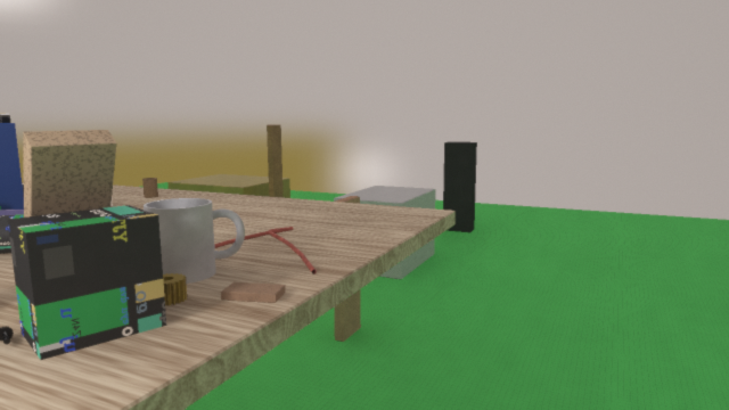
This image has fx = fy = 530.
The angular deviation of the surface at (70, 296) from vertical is 0°.
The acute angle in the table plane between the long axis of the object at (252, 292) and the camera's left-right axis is 10°.
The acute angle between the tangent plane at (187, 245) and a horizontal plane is 90°.
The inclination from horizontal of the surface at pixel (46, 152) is 64°.
